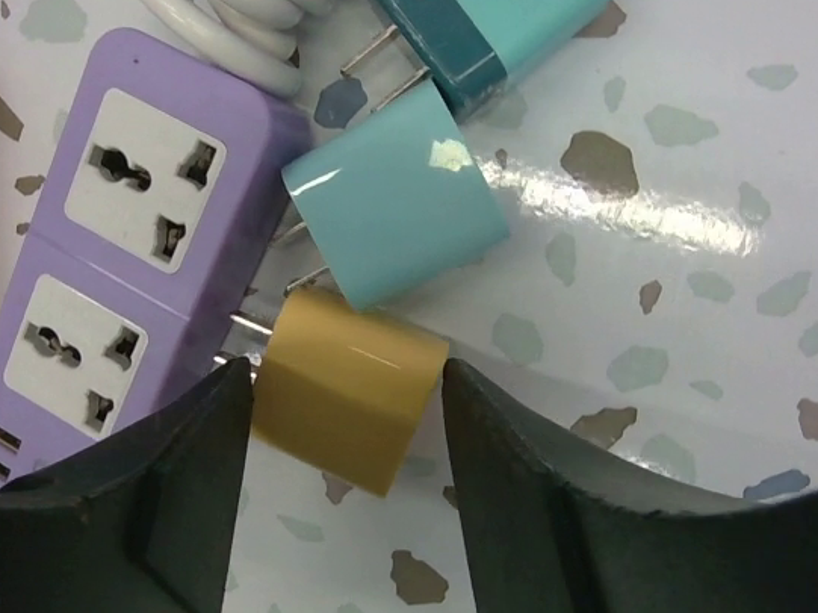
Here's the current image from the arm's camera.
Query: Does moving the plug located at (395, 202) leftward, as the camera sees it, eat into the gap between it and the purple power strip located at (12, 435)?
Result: Yes
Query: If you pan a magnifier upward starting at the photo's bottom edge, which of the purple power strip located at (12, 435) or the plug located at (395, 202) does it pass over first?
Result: The purple power strip
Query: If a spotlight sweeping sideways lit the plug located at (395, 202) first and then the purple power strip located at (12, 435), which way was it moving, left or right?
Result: Left
